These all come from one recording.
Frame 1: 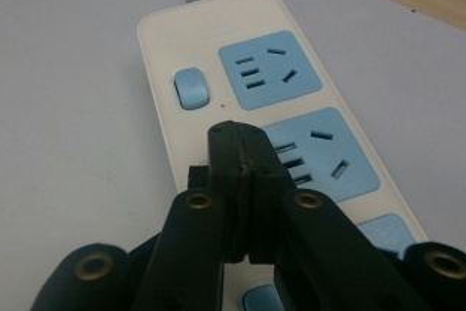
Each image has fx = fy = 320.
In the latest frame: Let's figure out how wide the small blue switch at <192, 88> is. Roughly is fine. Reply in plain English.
Somewhere near 12 mm.

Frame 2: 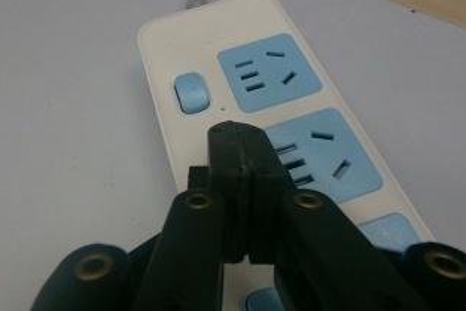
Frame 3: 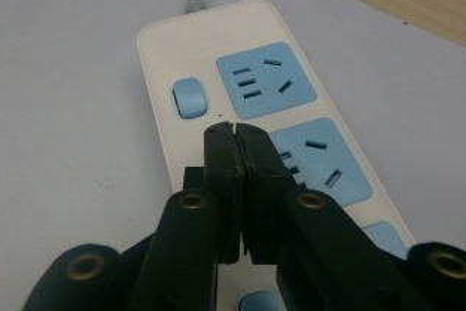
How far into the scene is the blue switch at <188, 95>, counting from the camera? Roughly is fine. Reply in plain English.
About 131 mm from the camera.

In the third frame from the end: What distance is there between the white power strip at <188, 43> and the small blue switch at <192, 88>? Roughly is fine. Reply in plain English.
My estimate is 26 mm.

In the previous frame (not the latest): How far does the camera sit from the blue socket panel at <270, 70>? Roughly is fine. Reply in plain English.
Approximately 132 mm.

